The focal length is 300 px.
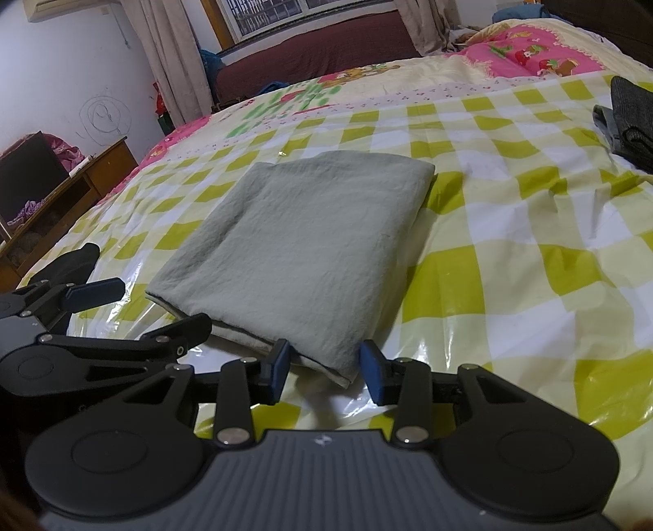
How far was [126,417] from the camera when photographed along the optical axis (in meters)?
0.053

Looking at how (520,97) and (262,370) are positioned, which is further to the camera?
(520,97)

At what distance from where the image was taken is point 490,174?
0.259m

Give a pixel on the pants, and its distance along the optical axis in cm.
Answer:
(302, 245), 23.0 cm

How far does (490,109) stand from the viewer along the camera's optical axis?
16.05 inches

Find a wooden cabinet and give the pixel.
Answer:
[61, 196]

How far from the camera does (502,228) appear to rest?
0.195 meters

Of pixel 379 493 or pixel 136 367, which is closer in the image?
pixel 379 493

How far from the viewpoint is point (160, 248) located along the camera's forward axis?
35.6 cm

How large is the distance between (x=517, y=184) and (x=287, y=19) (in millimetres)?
2548

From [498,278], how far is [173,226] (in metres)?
0.396

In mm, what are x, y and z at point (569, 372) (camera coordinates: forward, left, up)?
(112, -128, -51)

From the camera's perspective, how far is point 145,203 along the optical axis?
0.501 meters

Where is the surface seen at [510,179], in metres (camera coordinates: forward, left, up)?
(0.240, -0.180, 0.089)

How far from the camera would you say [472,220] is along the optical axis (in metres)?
0.216

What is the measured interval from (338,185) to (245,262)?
11.1cm

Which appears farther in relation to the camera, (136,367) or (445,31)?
(445,31)

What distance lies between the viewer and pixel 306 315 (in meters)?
0.173

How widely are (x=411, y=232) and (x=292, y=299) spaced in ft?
0.347
